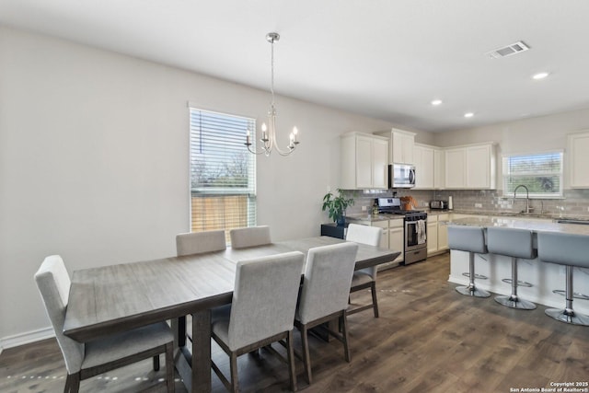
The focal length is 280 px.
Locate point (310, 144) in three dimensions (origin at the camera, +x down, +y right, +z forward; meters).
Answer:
(-0.85, 0.26, 4.52)

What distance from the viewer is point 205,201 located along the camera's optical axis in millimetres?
3512

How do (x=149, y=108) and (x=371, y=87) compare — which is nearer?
(x=149, y=108)

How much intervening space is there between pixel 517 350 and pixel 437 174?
4.59m

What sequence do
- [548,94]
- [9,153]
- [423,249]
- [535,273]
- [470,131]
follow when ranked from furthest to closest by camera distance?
[470,131], [423,249], [548,94], [535,273], [9,153]

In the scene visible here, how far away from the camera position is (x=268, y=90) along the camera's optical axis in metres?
3.99

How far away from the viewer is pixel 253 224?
12.8ft

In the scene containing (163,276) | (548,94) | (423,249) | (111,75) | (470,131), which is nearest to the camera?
(163,276)

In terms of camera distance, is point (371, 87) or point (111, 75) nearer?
point (111, 75)

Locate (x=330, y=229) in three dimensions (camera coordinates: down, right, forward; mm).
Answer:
(533, 584, 4492)

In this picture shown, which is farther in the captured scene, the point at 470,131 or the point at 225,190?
the point at 470,131

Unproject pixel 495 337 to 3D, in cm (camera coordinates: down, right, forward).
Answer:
(131, 187, 260)

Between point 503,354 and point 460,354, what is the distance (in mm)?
355

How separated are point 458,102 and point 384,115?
1255 mm

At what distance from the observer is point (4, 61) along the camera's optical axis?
7.95 ft

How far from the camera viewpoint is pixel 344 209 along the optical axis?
4.73m

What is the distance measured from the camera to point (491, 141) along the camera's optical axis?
5871 mm

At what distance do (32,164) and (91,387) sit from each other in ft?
6.44

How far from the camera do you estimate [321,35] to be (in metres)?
2.56

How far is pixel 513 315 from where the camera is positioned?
307cm

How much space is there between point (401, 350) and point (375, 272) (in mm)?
738

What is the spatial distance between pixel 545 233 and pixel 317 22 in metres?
3.03

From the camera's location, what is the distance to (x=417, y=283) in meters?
4.11
